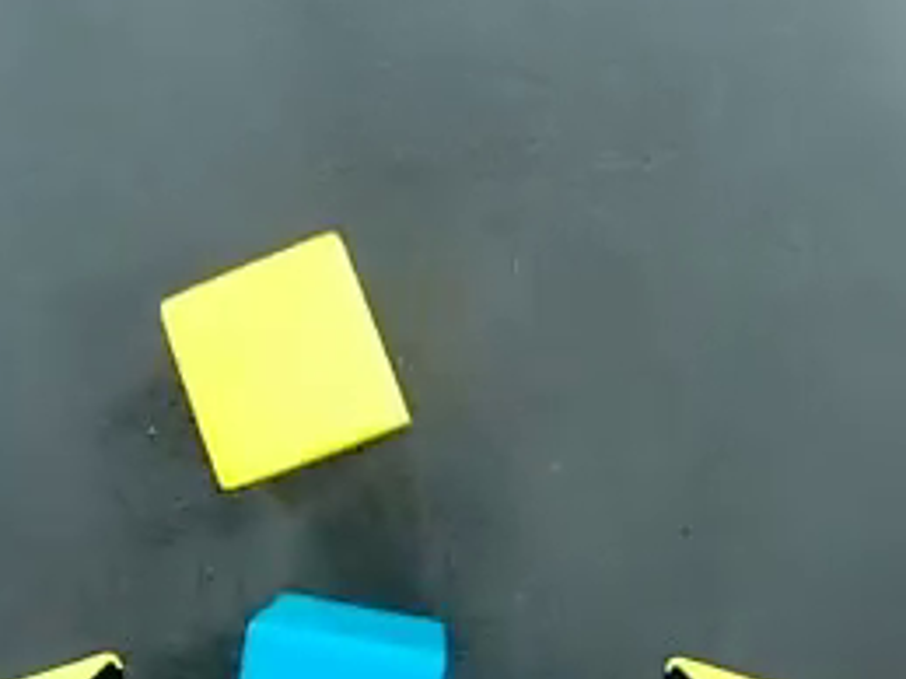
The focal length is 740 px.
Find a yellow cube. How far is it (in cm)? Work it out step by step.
Position in the image: (285, 355)
Edge pixels: (244, 266), (318, 459)
Size in pixels = sqrt((318 - 244)^2 + (459 - 266)^2) = 207 px
Physical size: about 3.1 cm
Distance = focal length * physical size / size in pixels = 740 * 3.1 / 207 = 11.1 cm
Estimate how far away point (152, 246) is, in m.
0.14
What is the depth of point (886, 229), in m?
0.13
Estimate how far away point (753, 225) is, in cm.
13.3
